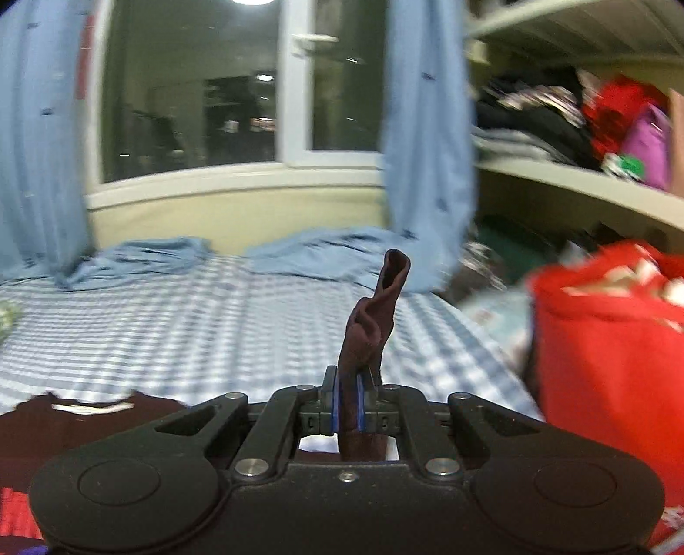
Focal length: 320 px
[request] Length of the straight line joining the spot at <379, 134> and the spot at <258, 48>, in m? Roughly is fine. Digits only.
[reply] 0.58
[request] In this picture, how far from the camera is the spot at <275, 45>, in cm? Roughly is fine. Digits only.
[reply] 97
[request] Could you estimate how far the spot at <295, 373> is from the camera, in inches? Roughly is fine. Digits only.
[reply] 22
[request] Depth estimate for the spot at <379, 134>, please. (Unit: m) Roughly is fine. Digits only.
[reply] 1.14
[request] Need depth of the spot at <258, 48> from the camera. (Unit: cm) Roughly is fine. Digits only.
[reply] 97
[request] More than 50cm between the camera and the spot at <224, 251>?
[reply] Yep
